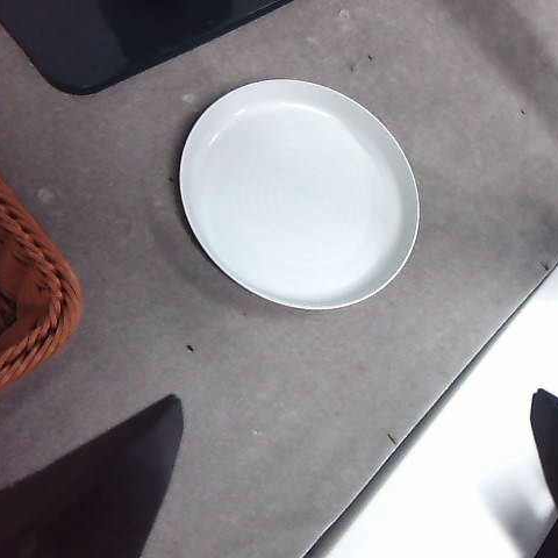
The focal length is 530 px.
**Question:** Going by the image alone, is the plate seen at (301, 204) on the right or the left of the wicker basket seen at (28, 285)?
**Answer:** right

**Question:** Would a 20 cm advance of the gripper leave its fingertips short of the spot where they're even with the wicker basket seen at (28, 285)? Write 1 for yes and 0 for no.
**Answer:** 0

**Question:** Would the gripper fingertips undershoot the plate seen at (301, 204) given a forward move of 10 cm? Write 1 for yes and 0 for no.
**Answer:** 1

